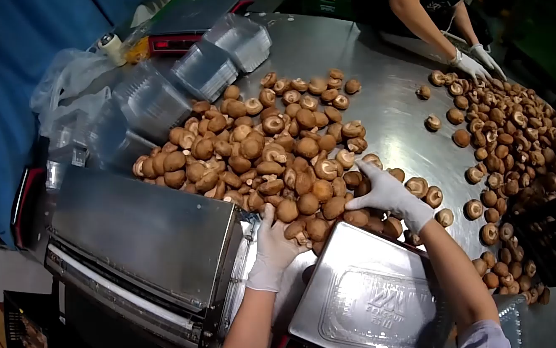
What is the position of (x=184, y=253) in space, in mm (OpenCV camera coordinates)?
(-156, 127, 392)

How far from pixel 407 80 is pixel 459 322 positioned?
0.660m

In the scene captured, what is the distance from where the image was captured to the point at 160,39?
2.527 ft

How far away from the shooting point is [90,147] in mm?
559

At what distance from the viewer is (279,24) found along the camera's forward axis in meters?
0.823

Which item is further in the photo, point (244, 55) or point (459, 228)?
point (244, 55)

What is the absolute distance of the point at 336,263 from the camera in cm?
40.9

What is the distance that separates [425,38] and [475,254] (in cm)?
61.8

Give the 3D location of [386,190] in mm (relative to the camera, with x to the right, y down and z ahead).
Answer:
(190, 26, 424)

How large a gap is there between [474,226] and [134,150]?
859 millimetres

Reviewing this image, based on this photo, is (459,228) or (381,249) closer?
(381,249)

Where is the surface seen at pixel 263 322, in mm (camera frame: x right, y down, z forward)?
(-28, 249, 383)

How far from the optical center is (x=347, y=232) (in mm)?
419

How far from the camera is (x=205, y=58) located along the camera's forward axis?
0.659 meters

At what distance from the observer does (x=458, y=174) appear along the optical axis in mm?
547

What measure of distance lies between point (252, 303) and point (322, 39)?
0.790 m

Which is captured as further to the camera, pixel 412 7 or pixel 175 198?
pixel 412 7

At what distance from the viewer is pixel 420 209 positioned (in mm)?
378

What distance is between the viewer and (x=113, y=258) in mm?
411

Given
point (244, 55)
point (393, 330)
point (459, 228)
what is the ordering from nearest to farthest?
1. point (393, 330)
2. point (459, 228)
3. point (244, 55)

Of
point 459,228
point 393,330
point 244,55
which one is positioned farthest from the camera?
point 244,55

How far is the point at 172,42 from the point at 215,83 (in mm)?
314

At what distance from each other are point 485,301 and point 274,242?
37.7 centimetres
